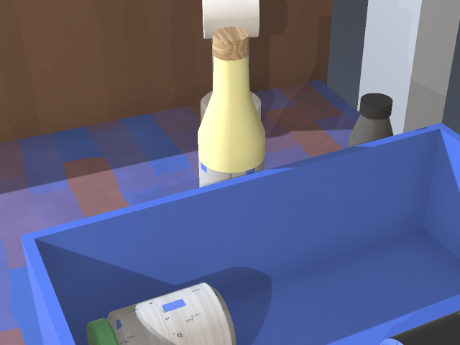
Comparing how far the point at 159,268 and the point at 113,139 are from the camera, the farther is the point at 113,139.
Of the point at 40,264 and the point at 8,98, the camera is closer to the point at 40,264.
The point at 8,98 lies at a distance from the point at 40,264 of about 0.41 metres.
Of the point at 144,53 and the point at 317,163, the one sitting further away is the point at 144,53.
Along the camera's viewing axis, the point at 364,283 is 0.67 metres out.
